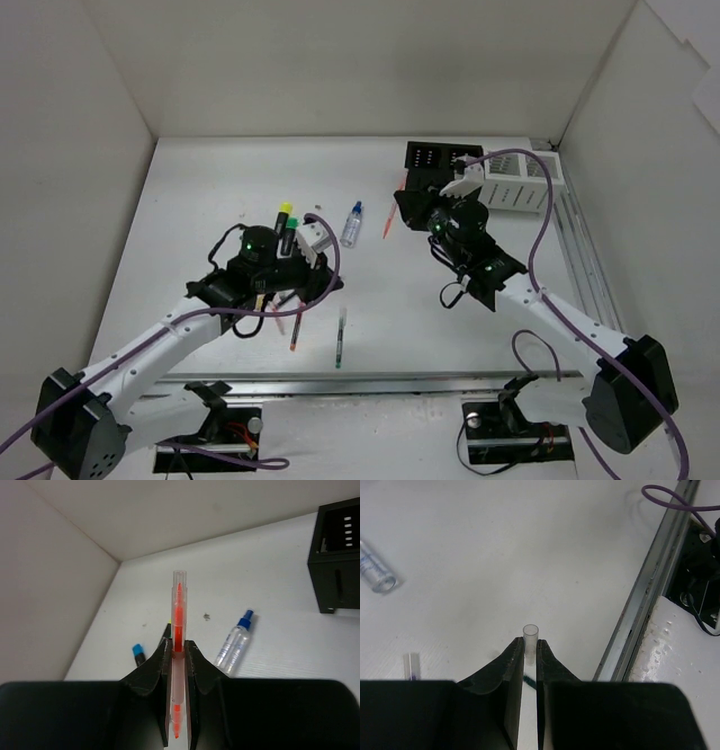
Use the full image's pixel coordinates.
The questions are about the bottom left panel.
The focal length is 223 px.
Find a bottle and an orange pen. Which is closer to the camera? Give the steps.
Bottle: pixel (235, 642), depth ≈ 40.5 cm
Orange pen: pixel (178, 615), depth ≈ 13.7 cm
Compare the depths: 13.7 < 40.5
Closer to the camera: orange pen
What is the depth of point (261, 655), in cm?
39.0
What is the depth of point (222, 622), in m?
0.475
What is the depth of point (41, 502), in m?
0.700
